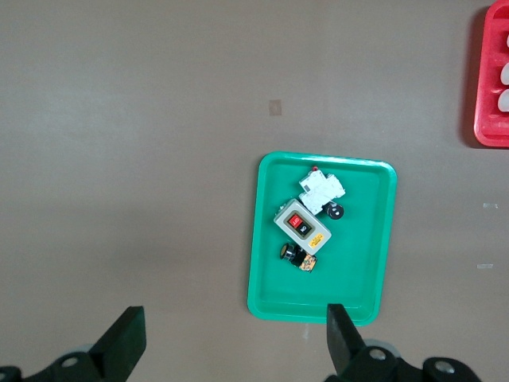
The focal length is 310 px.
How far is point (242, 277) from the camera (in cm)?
62.9
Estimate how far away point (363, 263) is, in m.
0.625
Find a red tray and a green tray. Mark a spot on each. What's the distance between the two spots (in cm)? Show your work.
Red tray: at (491, 121), depth ≈ 59.5 cm
Green tray: at (347, 274), depth ≈ 62.8 cm
Offset in the image plane ≈ 41.1 cm
Depth offset = 62.8 − 59.5 = 3.3 cm
Total distance = √(offset in the image plane² + depth offset²) = √(41.1² + 3.3²) = 41.2 cm
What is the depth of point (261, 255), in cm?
60.6
